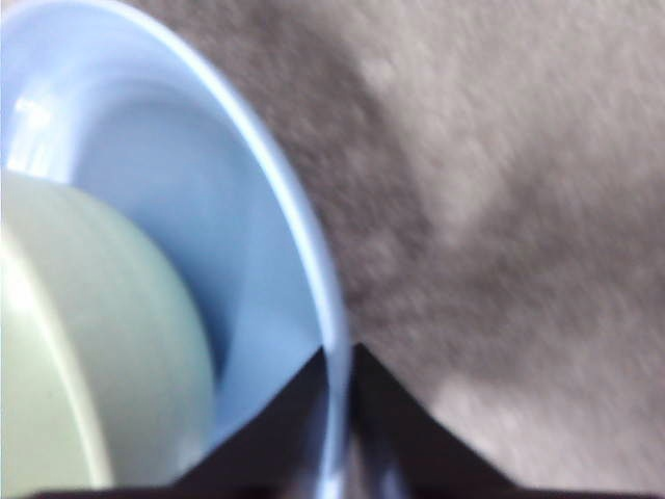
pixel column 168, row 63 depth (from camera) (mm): 139
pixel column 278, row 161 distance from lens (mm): 121
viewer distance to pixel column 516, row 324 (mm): 111
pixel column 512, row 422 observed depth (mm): 116
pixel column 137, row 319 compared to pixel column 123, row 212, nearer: pixel column 137, row 319
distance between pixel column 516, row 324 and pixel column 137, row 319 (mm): 93
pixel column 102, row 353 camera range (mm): 102
